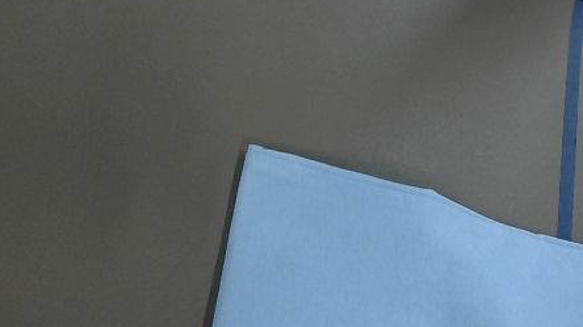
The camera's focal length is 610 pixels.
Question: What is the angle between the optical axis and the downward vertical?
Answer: roughly 22 deg

